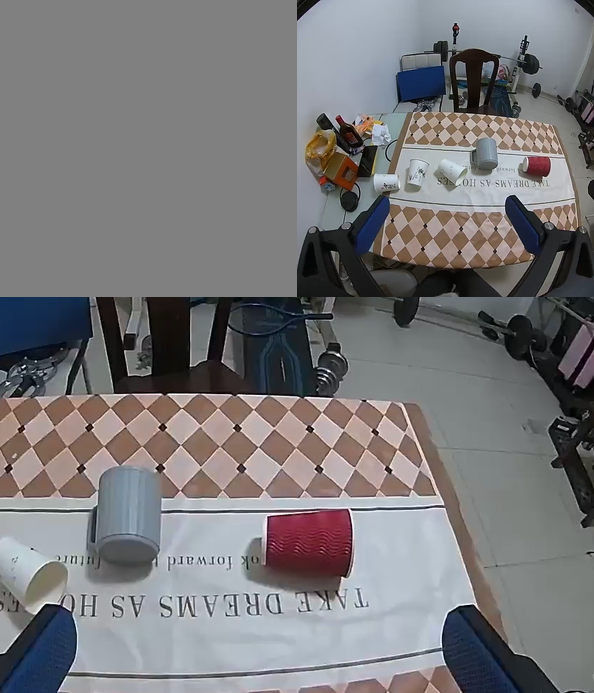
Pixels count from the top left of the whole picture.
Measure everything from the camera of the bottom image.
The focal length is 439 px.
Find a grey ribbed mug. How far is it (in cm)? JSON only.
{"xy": [128, 514], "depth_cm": 48.4}
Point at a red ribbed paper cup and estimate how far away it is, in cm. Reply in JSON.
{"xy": [309, 542], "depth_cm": 50.8}
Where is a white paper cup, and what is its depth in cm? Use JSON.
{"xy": [27, 571], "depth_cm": 43.1}
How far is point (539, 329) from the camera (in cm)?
249.8
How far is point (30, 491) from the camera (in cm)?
57.1
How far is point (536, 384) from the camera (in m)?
2.36
